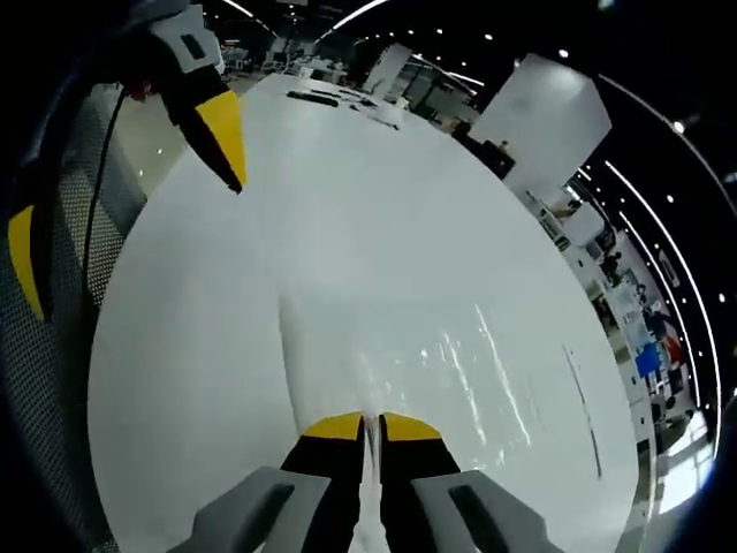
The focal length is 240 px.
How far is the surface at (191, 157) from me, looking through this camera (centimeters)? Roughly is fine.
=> 21 centimeters
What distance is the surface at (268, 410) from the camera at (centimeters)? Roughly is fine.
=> 12 centimeters
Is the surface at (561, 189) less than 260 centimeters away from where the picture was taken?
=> yes
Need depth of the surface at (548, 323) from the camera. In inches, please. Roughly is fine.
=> 13 inches
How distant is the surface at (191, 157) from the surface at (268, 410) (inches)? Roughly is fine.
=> 12 inches
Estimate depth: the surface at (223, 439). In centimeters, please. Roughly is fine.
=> 10 centimeters
